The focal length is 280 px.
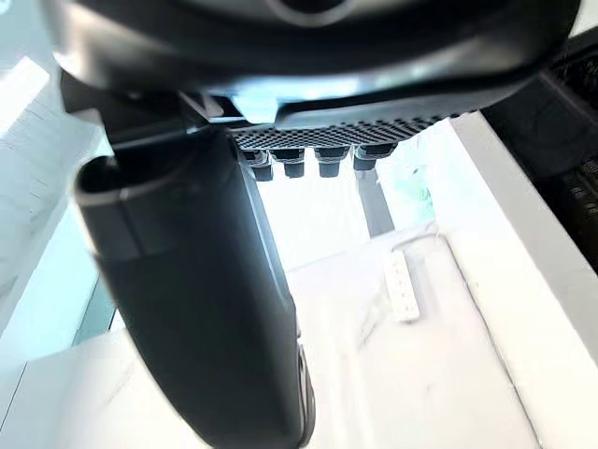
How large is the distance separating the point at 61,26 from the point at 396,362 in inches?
36.52

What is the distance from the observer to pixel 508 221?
346 millimetres

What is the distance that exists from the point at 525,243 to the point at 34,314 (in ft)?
6.946

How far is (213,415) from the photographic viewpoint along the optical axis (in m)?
0.063

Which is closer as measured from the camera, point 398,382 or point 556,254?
point 556,254

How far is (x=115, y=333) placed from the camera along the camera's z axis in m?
1.240

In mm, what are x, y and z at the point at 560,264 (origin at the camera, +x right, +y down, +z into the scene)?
(266, 37, 291)

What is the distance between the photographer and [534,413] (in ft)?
2.064

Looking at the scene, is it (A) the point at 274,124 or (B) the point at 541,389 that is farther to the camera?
(B) the point at 541,389

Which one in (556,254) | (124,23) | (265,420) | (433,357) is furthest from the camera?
(433,357)

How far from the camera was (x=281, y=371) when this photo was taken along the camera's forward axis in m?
0.067

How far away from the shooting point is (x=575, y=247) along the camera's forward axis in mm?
289

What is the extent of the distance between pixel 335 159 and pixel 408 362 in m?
0.837

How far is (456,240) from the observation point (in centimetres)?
76.6

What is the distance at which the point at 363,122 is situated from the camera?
2.56 inches

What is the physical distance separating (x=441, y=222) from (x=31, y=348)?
2.025m

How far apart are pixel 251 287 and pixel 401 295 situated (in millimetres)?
907

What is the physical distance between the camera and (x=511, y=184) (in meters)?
0.359

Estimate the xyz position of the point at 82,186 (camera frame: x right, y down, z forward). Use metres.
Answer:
(-0.035, -0.007, 0.045)

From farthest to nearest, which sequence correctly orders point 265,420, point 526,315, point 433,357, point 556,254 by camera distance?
point 433,357, point 526,315, point 556,254, point 265,420

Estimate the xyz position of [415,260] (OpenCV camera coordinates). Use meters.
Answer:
(0.373, 0.108, 0.946)

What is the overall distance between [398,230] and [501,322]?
1.513 ft
